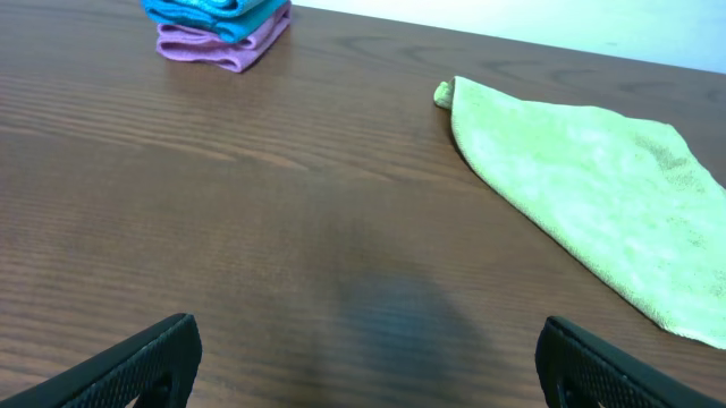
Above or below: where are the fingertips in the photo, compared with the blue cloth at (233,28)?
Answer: below
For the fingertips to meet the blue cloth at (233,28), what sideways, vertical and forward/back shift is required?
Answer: 13.5 centimetres left, 7.0 centimetres up and 34.4 centimetres forward
